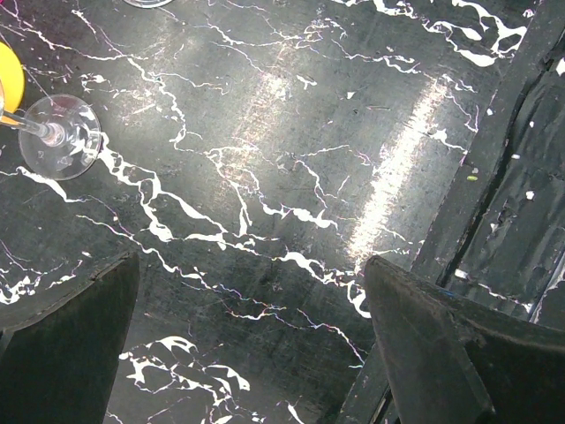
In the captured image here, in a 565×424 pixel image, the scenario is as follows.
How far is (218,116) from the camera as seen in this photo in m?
0.29

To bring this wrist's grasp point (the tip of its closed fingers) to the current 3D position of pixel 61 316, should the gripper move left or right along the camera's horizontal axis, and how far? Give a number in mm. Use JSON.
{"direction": "left", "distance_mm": 40}

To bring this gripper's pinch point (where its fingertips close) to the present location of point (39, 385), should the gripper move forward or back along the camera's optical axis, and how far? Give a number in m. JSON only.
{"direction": "back", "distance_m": 0.072}

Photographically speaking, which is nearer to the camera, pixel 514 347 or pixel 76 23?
pixel 514 347

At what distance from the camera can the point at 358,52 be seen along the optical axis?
0.29 meters

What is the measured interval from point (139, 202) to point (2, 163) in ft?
0.40

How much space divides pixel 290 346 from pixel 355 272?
0.249ft

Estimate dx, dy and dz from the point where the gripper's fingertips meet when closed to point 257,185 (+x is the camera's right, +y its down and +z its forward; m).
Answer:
(-0.007, -0.039, 0.145)

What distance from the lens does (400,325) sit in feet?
0.38

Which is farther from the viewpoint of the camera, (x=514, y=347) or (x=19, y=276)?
(x=19, y=276)

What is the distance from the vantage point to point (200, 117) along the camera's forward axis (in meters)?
0.29

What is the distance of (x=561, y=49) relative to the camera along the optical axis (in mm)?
297

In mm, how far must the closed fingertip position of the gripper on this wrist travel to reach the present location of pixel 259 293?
151

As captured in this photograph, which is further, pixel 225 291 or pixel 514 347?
pixel 225 291

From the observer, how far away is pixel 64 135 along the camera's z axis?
288mm

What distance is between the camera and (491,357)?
0.238 feet

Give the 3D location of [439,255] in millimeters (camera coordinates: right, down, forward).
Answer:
(118, 33, 297)

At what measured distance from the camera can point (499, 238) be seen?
0.971ft

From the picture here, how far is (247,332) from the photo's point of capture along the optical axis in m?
0.29

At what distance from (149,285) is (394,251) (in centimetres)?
19.1

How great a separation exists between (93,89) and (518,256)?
1.157 ft

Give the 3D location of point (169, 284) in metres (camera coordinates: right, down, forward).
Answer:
(-0.088, 0.057, 0.293)

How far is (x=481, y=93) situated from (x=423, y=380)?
0.26 metres

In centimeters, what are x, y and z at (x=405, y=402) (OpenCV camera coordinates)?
(3.5, 5.5, 11.1)

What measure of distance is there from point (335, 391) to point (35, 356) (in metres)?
0.26
